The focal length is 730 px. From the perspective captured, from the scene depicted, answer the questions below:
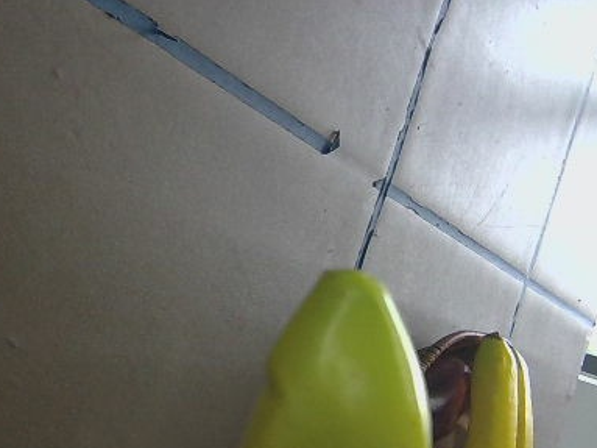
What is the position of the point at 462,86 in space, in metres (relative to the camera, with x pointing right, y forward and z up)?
(0.141, 0.648, 0.119)

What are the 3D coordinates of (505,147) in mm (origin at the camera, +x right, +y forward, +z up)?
(209, 761, 78)

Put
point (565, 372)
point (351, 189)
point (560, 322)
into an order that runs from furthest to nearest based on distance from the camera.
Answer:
point (565, 372) → point (560, 322) → point (351, 189)

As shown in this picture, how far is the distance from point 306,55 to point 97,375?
23.3 centimetres

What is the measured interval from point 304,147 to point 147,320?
0.16 metres

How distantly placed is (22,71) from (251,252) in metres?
0.20

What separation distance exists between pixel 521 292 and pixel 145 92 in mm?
654

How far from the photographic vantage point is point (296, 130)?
470 millimetres

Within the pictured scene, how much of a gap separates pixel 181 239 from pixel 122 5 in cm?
13.2

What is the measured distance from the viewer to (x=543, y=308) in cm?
98.8

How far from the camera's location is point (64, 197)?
1.096 feet

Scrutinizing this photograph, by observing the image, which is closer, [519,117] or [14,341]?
[14,341]

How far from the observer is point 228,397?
1.546ft

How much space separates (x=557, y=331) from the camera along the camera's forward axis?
1.06 meters

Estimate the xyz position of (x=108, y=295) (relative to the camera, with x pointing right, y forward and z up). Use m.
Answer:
(-0.099, 0.369, -0.037)

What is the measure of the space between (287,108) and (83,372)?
0.20 metres

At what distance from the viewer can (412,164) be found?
60.5cm

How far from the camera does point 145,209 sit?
1.239ft

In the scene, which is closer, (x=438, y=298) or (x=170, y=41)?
(x=170, y=41)

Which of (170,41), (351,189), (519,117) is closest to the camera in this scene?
(170,41)

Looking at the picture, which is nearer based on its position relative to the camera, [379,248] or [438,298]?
[379,248]

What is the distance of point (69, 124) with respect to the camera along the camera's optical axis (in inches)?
12.91

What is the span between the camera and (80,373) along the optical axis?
365 mm
